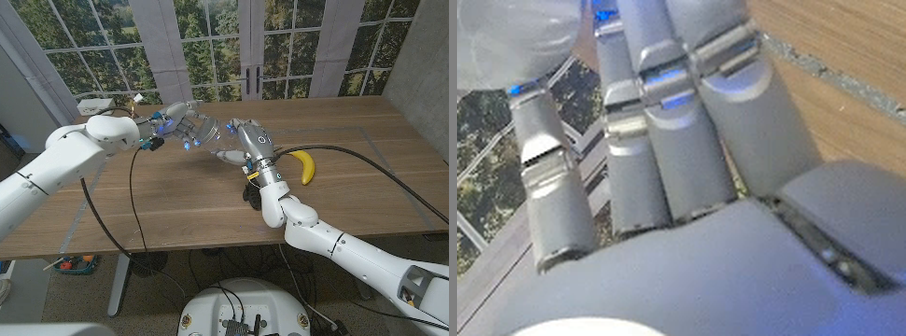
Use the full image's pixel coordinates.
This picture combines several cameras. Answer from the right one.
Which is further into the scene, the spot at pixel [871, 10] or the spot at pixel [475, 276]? the spot at pixel [475, 276]
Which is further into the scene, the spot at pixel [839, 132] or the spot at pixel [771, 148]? the spot at pixel [839, 132]
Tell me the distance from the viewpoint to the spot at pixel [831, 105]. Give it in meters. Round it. 0.37 m
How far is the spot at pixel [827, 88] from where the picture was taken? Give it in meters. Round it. 0.36 m
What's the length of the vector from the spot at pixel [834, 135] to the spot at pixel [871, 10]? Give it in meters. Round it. 0.13 m
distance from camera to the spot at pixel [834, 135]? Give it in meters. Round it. 0.39 m
